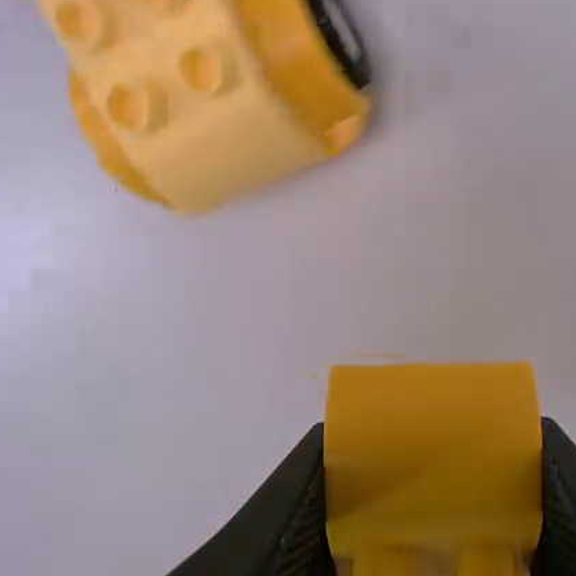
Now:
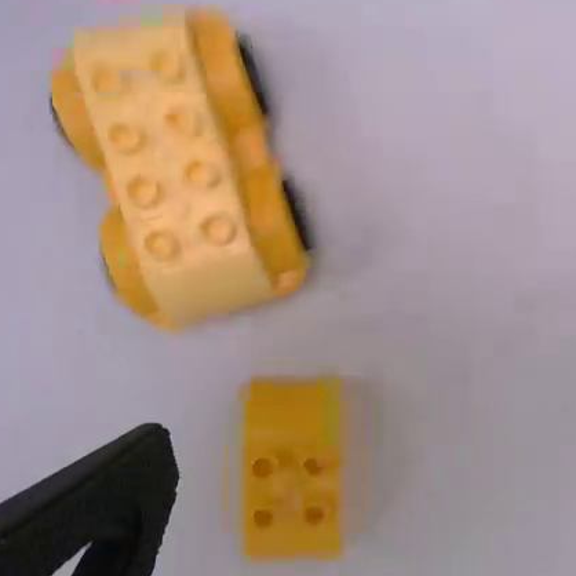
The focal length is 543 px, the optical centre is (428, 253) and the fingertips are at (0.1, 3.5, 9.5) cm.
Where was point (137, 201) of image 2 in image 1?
[81, 40]
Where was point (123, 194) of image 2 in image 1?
[58, 31]
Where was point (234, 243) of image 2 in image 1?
[237, 89]
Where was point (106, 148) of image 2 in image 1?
out of view
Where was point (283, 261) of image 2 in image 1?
[326, 105]
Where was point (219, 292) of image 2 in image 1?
[236, 160]
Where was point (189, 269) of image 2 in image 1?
[181, 139]
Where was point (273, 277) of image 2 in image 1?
[318, 134]
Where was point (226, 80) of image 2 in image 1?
out of view
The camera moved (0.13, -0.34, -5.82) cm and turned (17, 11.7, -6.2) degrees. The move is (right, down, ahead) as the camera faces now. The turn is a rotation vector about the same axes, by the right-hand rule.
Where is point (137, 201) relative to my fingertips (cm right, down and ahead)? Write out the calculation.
Match in image 1: (81, 40)
Lens distortion: small
With the camera's turn undone = (81, 40) rotated by (-17, -11.7, 6.2) degrees = (-40, 148)
Shift in x = -40 − 137 = -177 px
Pixels from centre = -40 − 428 = -468 px
Depth = (focal length × move right − pixels from centre × move ahead) ÷ shift = (543 × 0.13 − (-468) × (-5.82)) ÷ (-177) = (70.59 − 2723.76) ÷ (-177) = -2653.17 ÷ (-177) = 15.0 cm
Right of the camera ≈ -8.2 cm
Down from the camera ≈ -1.4 cm
From the fingertips = (right, down, depth) − fingertips = (-8.2, -1.4, 15.0) − (0.1, 3.5, 9.5) = (-8.3, -4.9, 5.5) cm
Between the fingers? no
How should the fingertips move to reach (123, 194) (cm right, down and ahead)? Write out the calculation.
Match in image 1: (58, 31)
Lens distortion: small
With the camera's turn undone = (58, 31) rotated by (-17, -11.7, 6.2) degrees = (-65, 135)
Shift in x = -65 − 123 = -188 px
Pixels from centre = -65 − 428 = -493 px
Depth = (focal length × move right − pixels from centre × move ahead) ÷ shift = (543 × 0.13 − (-493) × (-5.82)) ÷ (-188) = (70.59 − 2869.26) ÷ (-188) = -2798.67 ÷ (-188) = 14.9 cm
Right of the camera = (x − centre x) × depth ÷ focal length = (123 − 428) × 14.9 ÷ 543 = -8.4 cm
Down from the camera = (y − centre y) × depth ÷ focal length = (194 − 253) × 14.9 ÷ 543 = -1.6 cm
From the fingertips = (right, down, depth) − fingertips = (-8.4, -1.6, 14.9) − (0.1, 3.5, 9.5) = (-8.5, -5.1, 5.4) cm
Between the fingers? no
